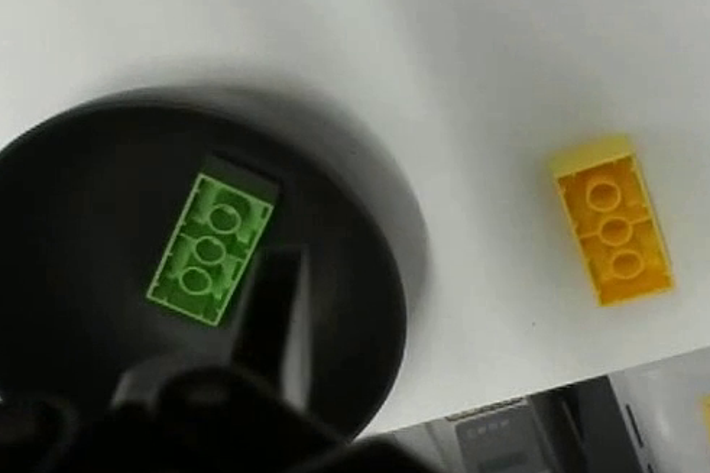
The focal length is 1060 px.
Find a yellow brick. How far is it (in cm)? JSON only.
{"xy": [613, 230], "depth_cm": 42.4}
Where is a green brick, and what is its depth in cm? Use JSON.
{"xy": [213, 243], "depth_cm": 43.5}
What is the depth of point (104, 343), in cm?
45.3
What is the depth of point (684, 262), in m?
0.435
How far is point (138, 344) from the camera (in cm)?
45.8
